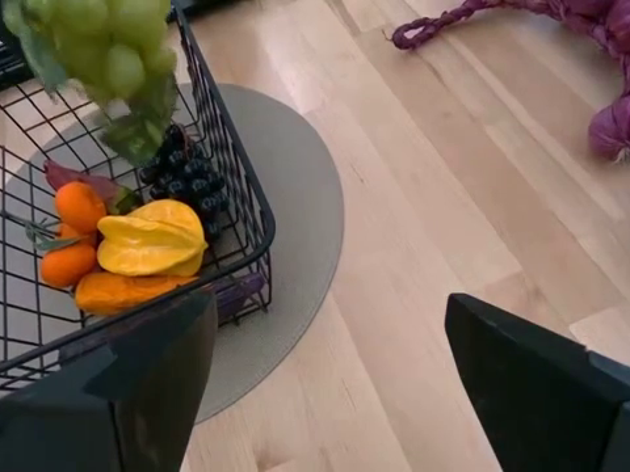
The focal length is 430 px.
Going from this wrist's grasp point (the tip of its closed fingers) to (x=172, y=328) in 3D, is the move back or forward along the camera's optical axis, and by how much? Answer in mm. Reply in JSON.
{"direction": "back", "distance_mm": 31}

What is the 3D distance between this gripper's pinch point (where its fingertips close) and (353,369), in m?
0.214

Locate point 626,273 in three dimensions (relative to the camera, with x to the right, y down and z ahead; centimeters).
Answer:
(22.4, 2.7, 31.4)

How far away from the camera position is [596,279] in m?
0.315

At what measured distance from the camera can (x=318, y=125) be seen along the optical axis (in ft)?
1.405

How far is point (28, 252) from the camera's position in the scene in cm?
38.9

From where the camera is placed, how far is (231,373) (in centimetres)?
32.0

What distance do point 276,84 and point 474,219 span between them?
257 millimetres

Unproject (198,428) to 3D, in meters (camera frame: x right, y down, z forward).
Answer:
(-0.085, 0.140, 0.304)

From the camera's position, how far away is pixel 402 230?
358mm

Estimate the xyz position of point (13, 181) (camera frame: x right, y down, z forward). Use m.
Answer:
(-0.337, -0.061, 0.456)

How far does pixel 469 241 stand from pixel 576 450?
0.950 feet

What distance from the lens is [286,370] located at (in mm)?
315

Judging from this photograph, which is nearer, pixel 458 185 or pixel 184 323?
pixel 184 323

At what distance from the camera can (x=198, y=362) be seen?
3.49 inches

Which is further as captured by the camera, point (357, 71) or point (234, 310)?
point (357, 71)

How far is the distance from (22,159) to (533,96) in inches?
20.73

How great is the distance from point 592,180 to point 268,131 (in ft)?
0.955

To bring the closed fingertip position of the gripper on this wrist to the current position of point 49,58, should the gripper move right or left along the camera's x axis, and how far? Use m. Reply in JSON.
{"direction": "left", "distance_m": 0.143}

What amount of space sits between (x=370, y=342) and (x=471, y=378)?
8.84 inches

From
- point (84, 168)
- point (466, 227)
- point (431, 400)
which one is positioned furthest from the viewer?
point (84, 168)

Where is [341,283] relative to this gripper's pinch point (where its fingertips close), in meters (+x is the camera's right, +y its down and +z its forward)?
(0.016, 0.020, 0.232)

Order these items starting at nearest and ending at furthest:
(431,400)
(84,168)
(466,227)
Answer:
(431,400) → (466,227) → (84,168)

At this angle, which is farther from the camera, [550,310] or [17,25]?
[550,310]

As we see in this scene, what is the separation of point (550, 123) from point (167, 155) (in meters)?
0.341

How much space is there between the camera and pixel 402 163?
0.390 metres

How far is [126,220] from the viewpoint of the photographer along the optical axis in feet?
1.060
